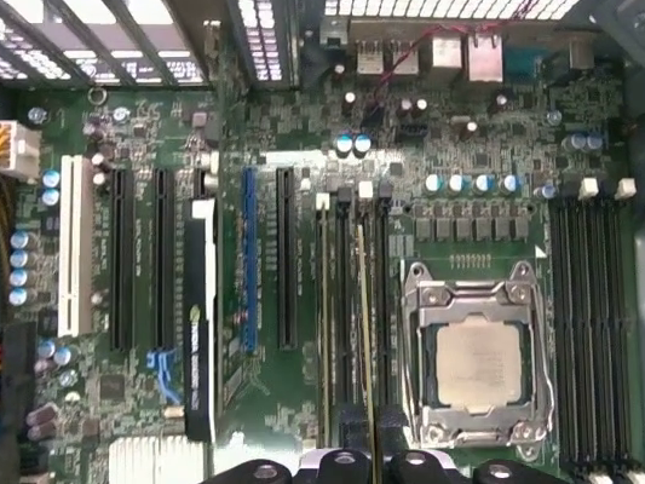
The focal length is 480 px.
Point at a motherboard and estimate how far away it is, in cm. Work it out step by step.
Location: (254, 272)
Opposite edges: (12, 310), (631, 273)
Span in the image = sqrt((631 - 12)^2 + (310 - 273)^2) = 620 px
True span: about 31.6 cm
Distance = focal length * true span / span in the image = 480 * 31.6 / 620 = 24.5 cm
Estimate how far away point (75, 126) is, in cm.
24.3
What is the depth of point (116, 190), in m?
0.234
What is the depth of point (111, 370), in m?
0.236
